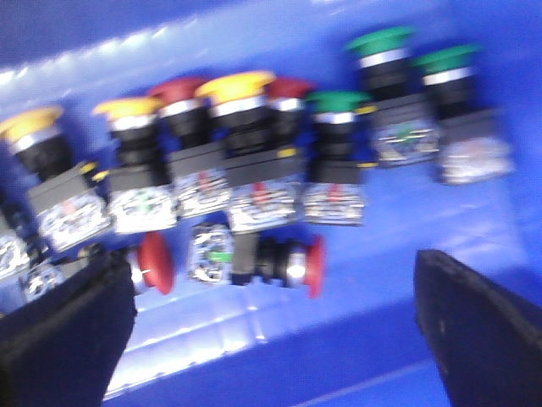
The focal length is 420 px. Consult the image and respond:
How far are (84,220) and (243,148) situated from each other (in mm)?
98

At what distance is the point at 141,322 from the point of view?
10.76 inches

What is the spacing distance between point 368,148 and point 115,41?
16.3 cm

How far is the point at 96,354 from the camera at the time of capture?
0.312 feet

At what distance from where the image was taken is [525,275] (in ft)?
0.86

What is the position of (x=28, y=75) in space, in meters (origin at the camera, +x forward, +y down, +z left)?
(0.248, -0.065, 0.143)

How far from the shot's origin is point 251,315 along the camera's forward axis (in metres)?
0.28

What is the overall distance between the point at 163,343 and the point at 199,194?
0.370 ft

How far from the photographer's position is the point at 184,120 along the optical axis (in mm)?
229

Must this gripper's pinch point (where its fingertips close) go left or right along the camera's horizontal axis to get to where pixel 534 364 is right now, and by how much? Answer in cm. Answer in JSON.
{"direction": "right", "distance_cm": 4.3}

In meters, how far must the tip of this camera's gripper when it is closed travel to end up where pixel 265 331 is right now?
0.17

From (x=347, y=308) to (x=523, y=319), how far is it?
0.669 feet

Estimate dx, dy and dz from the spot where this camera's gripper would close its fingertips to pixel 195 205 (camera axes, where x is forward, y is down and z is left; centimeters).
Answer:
(11.6, -2.2, 4.2)

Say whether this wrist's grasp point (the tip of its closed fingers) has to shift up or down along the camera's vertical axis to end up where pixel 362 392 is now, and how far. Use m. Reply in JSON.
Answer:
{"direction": "down", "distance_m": 0.088}

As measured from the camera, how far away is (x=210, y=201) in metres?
0.23

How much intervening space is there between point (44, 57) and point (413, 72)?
0.697 feet

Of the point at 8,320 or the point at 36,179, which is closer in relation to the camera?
the point at 8,320

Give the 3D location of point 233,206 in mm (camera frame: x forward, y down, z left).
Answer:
(212, 10, 19)

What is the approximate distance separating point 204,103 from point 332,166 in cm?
7.9

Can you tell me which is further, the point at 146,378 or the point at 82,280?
the point at 146,378

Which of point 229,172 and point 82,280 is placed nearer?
point 82,280

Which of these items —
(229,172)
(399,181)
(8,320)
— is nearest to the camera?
(8,320)

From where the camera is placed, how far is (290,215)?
0.21m

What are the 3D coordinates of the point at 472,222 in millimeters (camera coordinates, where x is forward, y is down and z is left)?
(264, 23, -126)

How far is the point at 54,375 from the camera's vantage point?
78 mm

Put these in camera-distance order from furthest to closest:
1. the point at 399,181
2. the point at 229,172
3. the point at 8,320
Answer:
the point at 399,181
the point at 229,172
the point at 8,320

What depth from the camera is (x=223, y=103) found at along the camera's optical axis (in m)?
0.21
